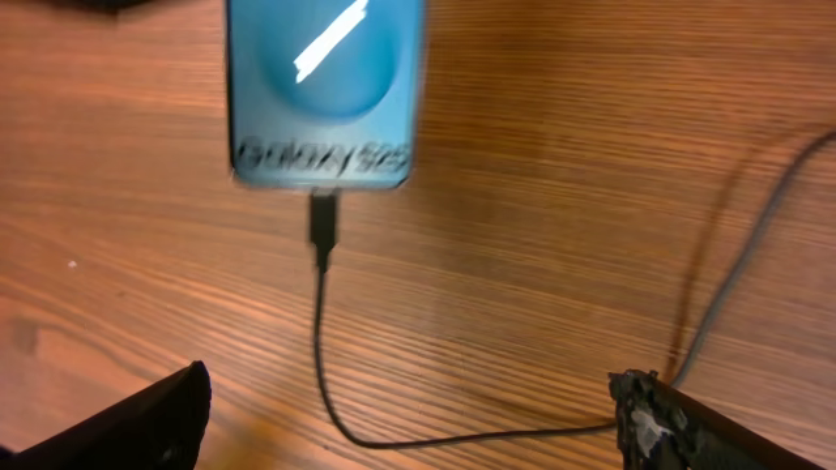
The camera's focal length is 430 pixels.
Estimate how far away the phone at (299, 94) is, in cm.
14.9
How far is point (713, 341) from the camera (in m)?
0.222
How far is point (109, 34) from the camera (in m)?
0.339
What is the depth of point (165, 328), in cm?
36.8
